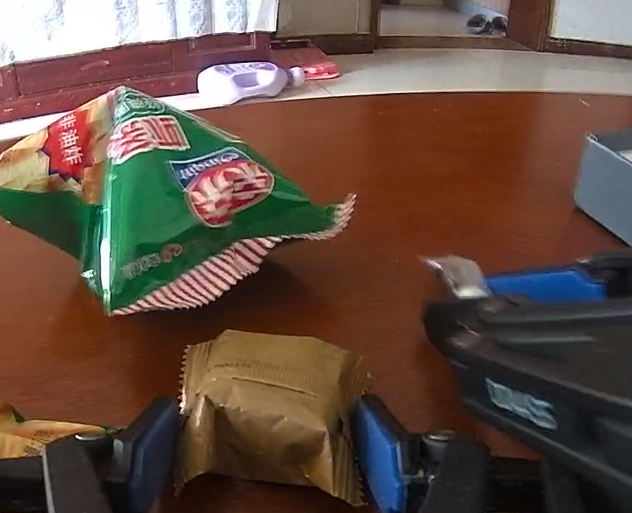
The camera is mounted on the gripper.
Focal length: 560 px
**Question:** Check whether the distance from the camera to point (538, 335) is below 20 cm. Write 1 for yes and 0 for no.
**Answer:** 1

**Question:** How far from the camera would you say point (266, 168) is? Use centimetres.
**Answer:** Approximately 20.5 cm.

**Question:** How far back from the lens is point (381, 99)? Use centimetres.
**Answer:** Around 40.3 cm.

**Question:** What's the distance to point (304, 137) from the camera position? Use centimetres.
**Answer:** It's about 34.0 cm away.

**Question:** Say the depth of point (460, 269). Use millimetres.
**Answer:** The depth is 214 mm.

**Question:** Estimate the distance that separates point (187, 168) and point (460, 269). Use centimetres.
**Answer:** The distance is about 11.0 cm.

